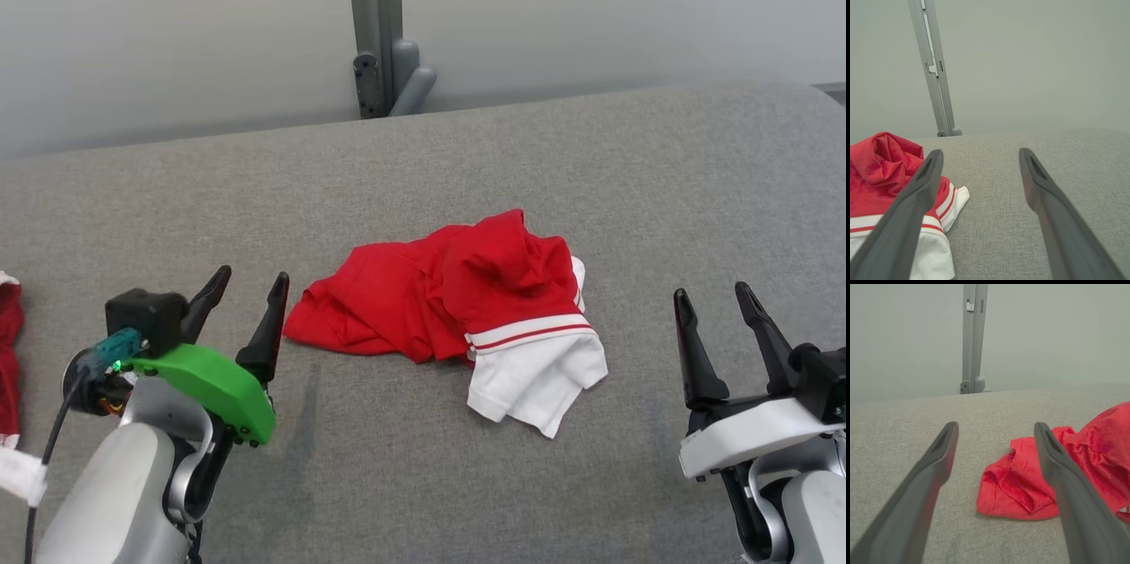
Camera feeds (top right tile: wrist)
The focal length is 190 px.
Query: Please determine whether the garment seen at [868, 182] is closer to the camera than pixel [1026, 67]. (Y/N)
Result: Y
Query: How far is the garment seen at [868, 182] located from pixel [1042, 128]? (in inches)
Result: 27.4
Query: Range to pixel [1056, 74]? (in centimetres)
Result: 68.4
